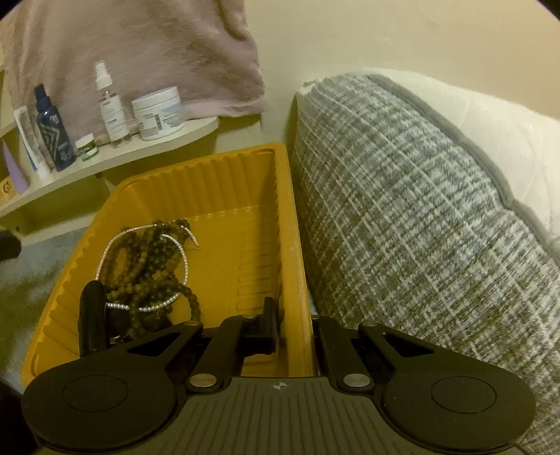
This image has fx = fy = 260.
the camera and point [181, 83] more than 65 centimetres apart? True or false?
false
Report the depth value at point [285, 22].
I'd say 28.3 centimetres.
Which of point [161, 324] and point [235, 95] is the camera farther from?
Point [235, 95].
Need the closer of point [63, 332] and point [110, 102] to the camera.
It looks like point [63, 332] is nearer.
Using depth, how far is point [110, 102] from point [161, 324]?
They're about 28.9 centimetres apart.
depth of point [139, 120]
It's about 26.6 centimetres away.
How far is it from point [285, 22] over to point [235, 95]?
Estimated: 14.2 centimetres.
